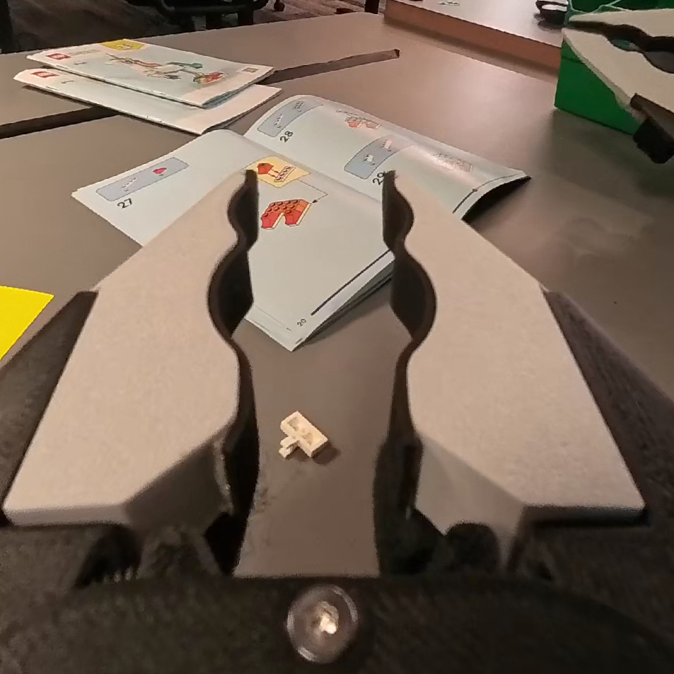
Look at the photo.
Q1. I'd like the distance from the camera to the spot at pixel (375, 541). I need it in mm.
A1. 188 millimetres

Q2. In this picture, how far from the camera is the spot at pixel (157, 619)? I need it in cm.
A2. 5.6 centimetres

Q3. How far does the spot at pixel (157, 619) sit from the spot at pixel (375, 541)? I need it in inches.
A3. 5.5 inches

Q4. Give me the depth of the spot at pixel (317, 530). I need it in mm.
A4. 188 millimetres

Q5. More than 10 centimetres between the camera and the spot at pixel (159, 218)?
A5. yep

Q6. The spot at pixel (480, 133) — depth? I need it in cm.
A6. 44.2 centimetres

